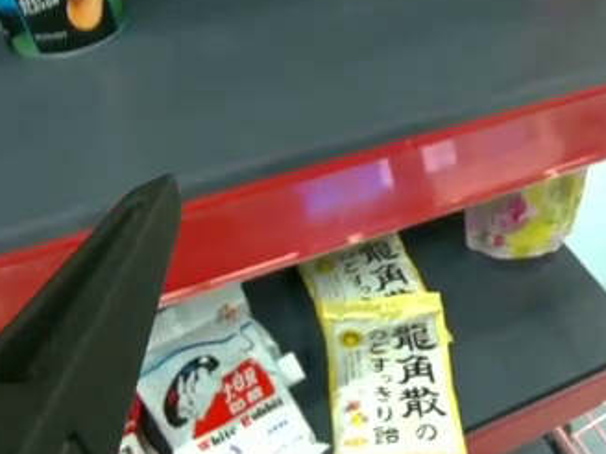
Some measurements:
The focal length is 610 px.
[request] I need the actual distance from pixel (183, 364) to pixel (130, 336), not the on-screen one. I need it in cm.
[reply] 54 centimetres
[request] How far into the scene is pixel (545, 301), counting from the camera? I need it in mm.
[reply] Maybe 691 millimetres.
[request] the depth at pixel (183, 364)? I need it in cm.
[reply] Pixel (183, 364) sits about 62 centimetres away.
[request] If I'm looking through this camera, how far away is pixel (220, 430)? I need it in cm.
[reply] Looks like 59 centimetres.
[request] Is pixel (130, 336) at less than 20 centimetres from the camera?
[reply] Yes
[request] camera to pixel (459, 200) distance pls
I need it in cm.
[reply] Depth: 29 centimetres.
